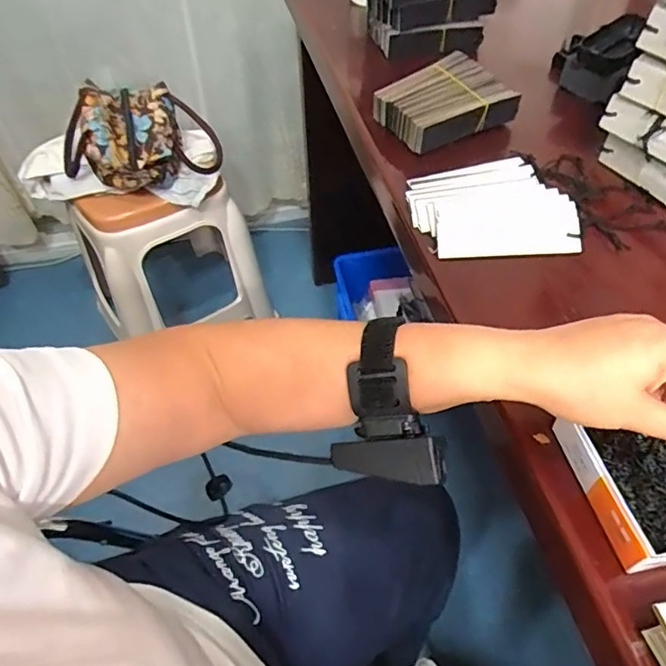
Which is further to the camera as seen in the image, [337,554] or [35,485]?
[337,554]

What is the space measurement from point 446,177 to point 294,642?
1.487 feet

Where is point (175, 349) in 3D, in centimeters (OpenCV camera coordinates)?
(-9.2, 1.0, 31.1)

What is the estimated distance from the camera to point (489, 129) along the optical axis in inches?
22.82

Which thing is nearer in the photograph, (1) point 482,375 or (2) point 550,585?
(1) point 482,375

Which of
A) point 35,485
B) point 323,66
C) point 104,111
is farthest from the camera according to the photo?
point 323,66

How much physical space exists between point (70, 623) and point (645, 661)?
0.287 meters

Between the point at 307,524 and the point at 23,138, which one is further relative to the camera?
the point at 23,138

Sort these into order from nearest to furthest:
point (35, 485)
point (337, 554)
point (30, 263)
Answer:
point (35, 485), point (337, 554), point (30, 263)

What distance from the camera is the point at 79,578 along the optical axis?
0.820 feet

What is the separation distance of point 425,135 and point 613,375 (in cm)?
35.3

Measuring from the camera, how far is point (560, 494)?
34.5cm

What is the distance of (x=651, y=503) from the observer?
320 millimetres

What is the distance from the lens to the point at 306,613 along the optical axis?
48.6 cm

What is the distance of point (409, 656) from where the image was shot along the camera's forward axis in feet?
2.473

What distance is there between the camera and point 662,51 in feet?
1.473

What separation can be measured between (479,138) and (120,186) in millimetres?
635

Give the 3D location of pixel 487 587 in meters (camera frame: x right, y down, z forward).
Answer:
(0.279, 0.459, 0.958)

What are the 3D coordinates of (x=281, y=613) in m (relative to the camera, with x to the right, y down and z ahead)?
(-0.047, 0.255, 0.484)

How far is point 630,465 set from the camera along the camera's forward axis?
1.094ft

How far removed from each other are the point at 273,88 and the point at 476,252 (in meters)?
0.928

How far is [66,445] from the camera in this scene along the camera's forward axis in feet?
0.820

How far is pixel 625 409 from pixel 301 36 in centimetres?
93.2
